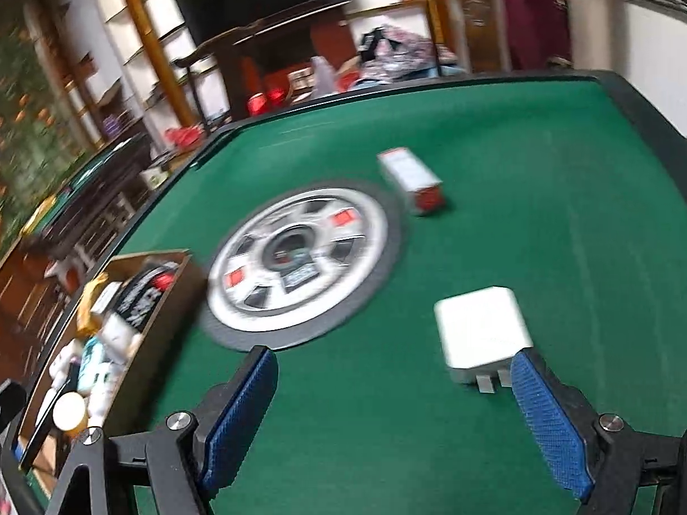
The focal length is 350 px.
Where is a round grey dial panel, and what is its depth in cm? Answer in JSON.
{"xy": [301, 261], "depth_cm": 30.0}
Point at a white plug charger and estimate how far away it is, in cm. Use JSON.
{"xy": [482, 328], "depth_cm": 18.6}
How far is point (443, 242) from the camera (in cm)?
27.7
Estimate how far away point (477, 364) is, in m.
0.172
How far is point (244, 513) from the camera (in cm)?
15.3
